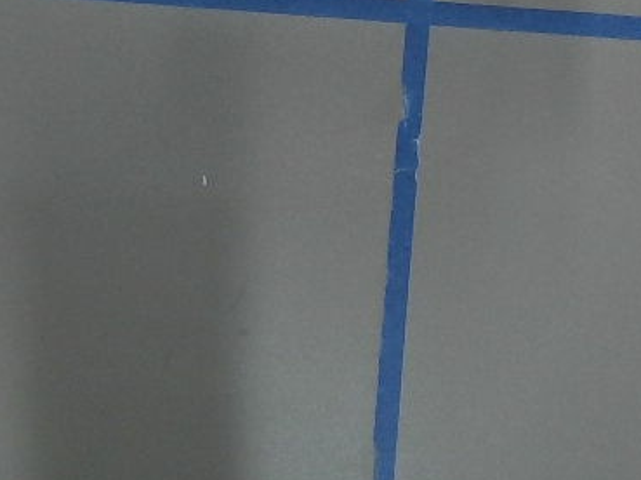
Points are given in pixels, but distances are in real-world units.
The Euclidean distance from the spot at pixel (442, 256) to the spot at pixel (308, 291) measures 0.058 meters.
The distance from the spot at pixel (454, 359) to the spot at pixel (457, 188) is 0.072 meters.
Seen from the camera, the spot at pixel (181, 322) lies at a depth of 0.344 meters.
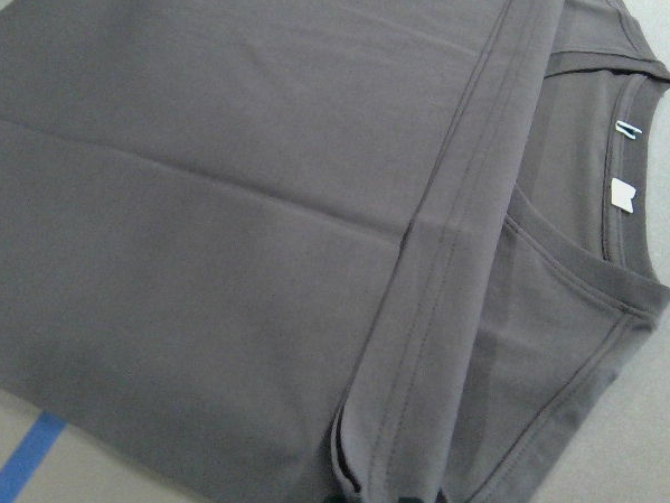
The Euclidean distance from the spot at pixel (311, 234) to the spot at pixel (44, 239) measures 0.112 meters.
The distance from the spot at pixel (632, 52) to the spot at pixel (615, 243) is 0.174 meters.
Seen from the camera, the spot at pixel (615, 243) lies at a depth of 0.257 meters.
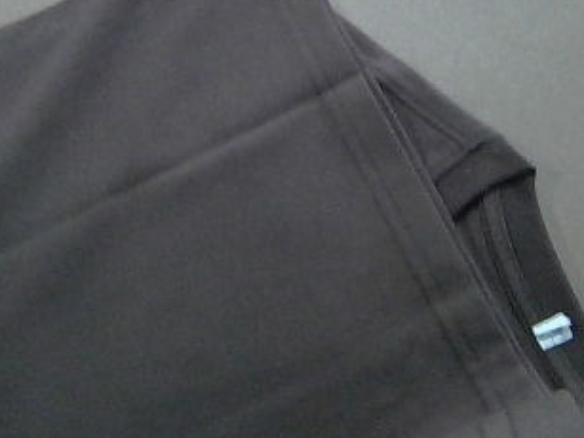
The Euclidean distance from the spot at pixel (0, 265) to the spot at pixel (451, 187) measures 0.196 meters.
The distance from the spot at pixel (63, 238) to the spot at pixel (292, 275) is 0.101 meters.
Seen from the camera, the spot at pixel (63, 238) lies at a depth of 0.383 meters.
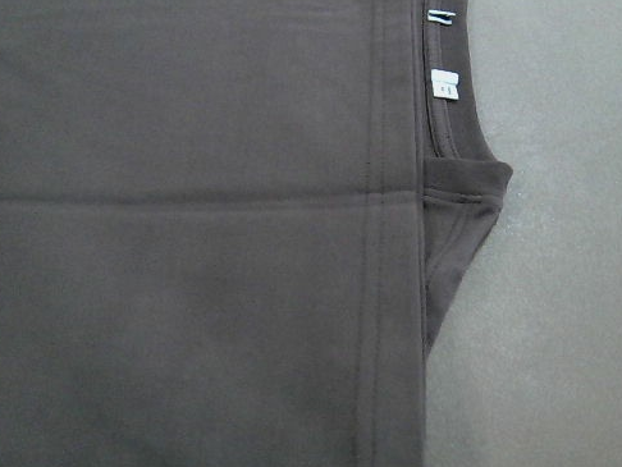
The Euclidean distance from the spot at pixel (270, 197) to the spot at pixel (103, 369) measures 0.090 meters.
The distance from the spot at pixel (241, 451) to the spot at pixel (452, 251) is 0.106 meters.
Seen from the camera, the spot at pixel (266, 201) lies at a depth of 0.244 meters.
